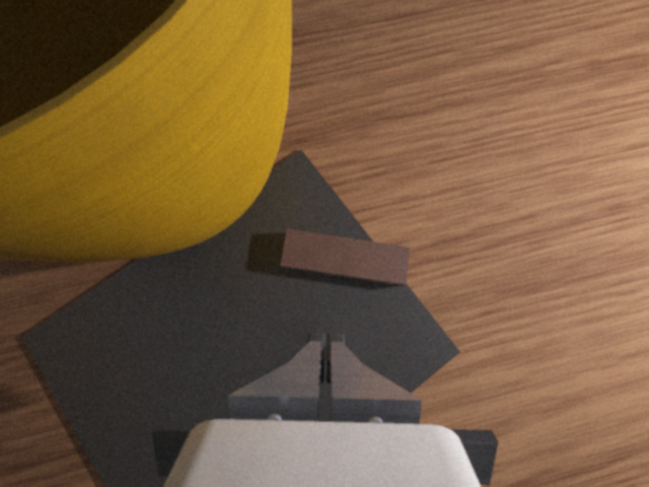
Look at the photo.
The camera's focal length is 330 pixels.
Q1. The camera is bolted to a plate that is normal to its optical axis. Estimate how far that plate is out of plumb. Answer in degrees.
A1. 78

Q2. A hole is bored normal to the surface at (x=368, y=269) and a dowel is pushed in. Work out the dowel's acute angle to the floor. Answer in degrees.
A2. 90

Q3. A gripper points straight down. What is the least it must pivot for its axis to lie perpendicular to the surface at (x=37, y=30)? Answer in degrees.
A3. 76

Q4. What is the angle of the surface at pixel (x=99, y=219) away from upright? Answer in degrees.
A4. 2

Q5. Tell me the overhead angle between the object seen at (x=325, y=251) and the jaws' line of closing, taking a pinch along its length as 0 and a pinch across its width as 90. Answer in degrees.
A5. 7

